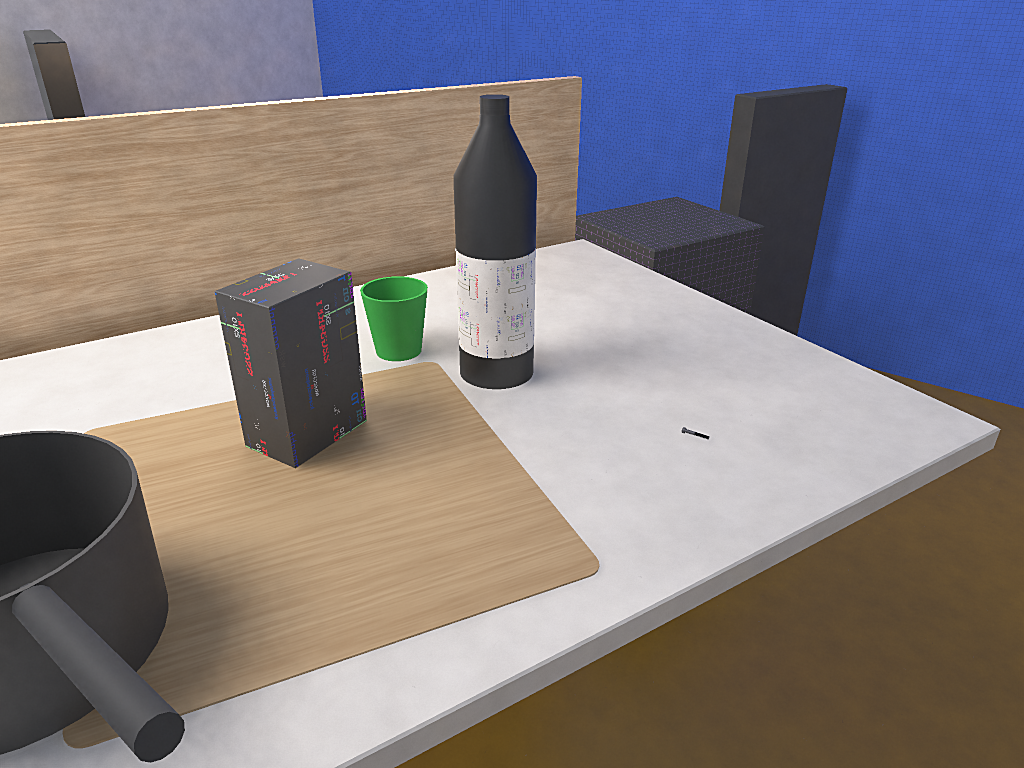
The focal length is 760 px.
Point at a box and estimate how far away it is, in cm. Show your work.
Pixel: (294, 358)
Edge pixels: (279, 266), (317, 453)
Span in the image = sqrt((317 - 279)**2 + (453 - 266)**2) = 191 px
Physical span ~ 18.4 cm
Depth = focal length * physical span / span in the image = 760 * 18.4 / 191 = 73.2 cm
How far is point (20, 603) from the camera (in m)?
0.42
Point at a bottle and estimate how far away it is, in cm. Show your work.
Pixel: (495, 252)
Edge pixels: (495, 94), (495, 388)
Span in the image = 388 - 94 = 294 px
Physical span ~ 31.4 cm
Depth = focal length * physical span / span in the image = 760 * 31.4 / 294 = 81.2 cm
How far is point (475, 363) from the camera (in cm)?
86.5
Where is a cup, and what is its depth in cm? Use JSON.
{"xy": [396, 317], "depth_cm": 89.6}
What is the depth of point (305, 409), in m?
0.72
